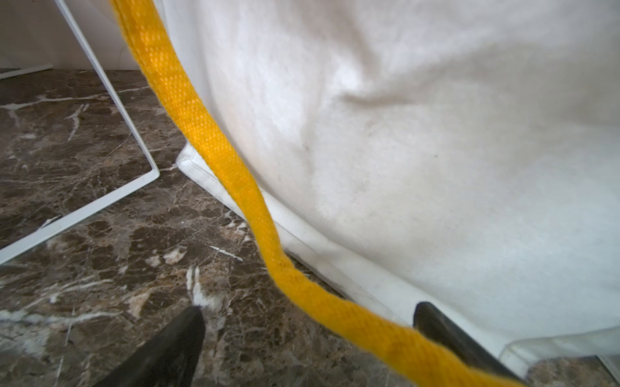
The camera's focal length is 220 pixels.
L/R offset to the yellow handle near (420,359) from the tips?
Right 4.0 cm
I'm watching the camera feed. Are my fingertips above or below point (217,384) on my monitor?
Above
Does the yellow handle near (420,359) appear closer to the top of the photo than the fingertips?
No
